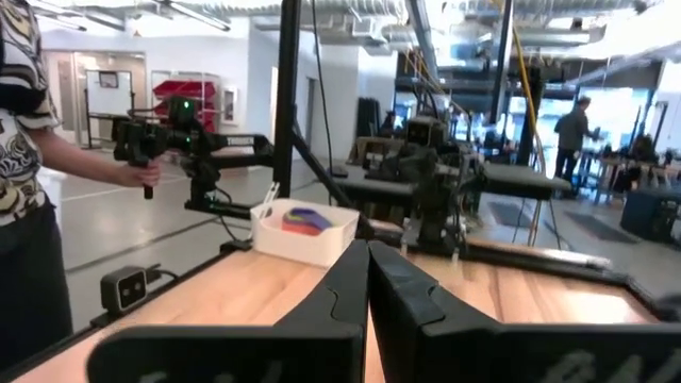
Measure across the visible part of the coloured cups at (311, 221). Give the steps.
Real size ≈ 10.5 cm
Opposite edges: (282, 217), (332, 225)
Size in the image = √((332 - 282)² + (225 - 217)²) = 51 px
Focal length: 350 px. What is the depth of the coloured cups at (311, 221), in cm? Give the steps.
Depth = focal length · real size / size in the image = 350 · 10.5 / 51 = 72.1 cm
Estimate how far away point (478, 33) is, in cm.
500.0
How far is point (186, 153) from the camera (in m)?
0.845
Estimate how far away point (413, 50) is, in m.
5.088
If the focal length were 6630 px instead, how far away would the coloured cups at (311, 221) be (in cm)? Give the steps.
Depth = focal length · real size / size in the image = 6630 · 10.5 / 51 = 1365.0 cm
